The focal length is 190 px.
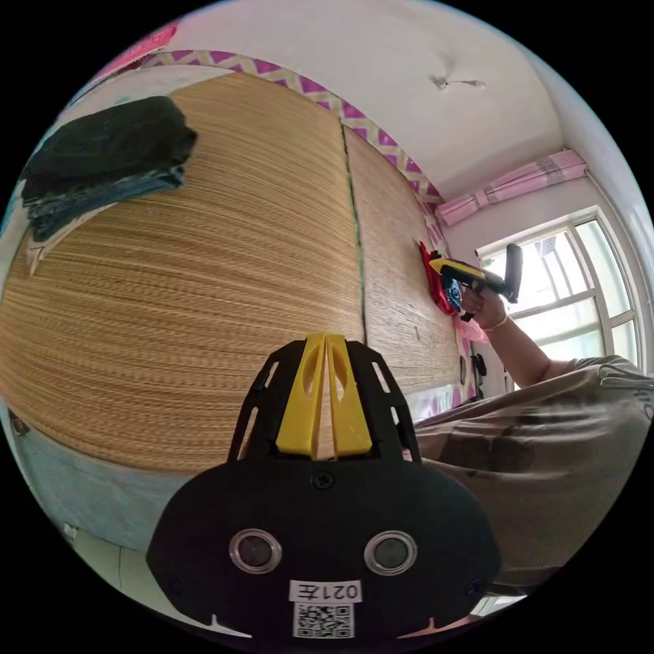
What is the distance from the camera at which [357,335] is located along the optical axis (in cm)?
62.1
